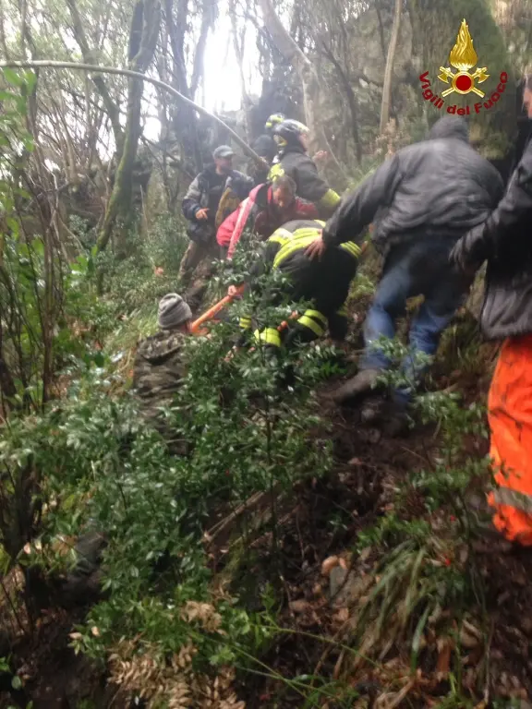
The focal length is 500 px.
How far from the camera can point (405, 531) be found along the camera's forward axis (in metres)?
2.35

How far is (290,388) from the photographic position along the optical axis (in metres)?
2.41

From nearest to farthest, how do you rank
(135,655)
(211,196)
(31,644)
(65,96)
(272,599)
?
1. (135,655)
2. (272,599)
3. (31,644)
4. (211,196)
5. (65,96)

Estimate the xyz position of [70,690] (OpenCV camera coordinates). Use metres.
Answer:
(-1.14, 1.96, 2.93)

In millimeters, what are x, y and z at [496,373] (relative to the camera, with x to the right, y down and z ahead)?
(993, 82, 2166)

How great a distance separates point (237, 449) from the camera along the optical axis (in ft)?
7.79

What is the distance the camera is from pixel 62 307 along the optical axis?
3010 mm

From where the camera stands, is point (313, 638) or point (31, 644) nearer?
point (313, 638)

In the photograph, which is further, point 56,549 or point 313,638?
point 56,549

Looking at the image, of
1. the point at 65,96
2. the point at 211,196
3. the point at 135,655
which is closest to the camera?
the point at 135,655

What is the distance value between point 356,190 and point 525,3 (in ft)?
7.64

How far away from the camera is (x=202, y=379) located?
241 cm

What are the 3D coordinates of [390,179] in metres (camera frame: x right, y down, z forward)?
(0.73, -1.03, 2.95)

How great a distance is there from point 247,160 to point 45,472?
10445 mm

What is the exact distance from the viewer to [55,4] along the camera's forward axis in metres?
9.98

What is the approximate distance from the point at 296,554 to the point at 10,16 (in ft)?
38.2

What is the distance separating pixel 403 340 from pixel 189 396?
1.93m

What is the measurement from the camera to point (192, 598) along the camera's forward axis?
2057 millimetres

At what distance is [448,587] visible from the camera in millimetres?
2061

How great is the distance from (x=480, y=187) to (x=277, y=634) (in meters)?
2.49

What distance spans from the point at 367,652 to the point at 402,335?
7.44 feet

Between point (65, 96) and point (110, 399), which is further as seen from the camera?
point (65, 96)

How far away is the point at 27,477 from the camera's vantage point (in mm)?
2971
